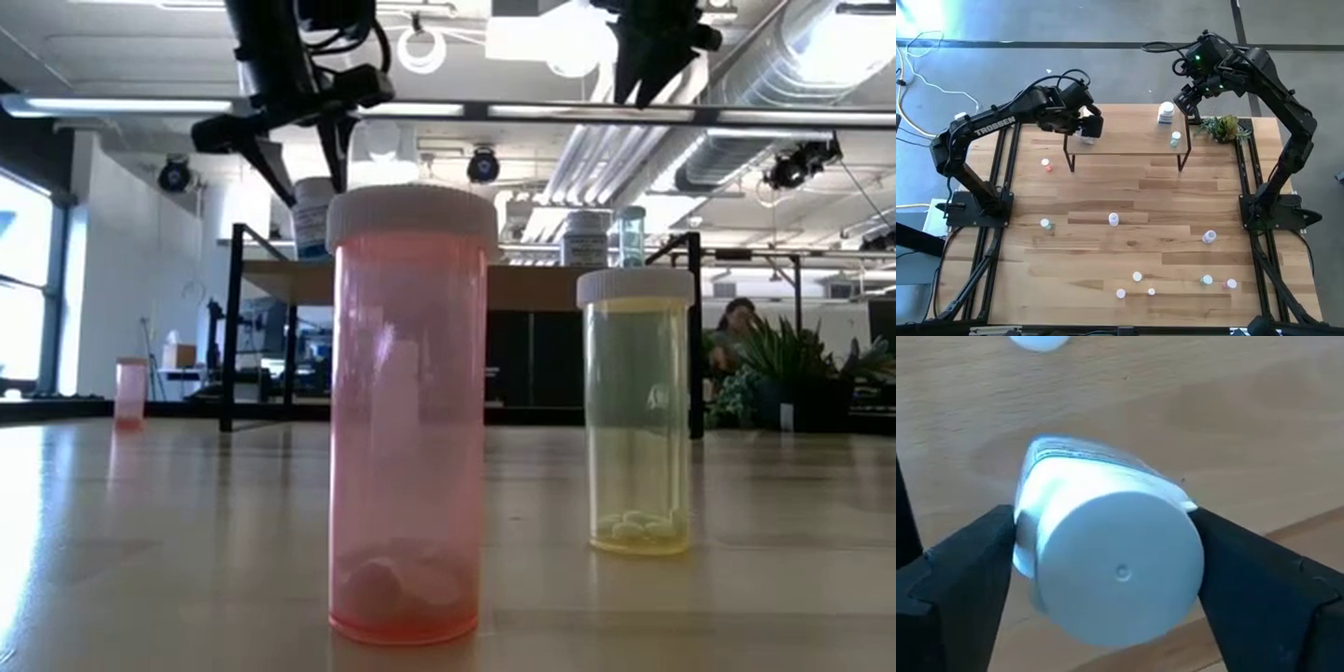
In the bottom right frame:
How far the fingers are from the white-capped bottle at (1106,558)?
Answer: 29 mm from the fingertips.
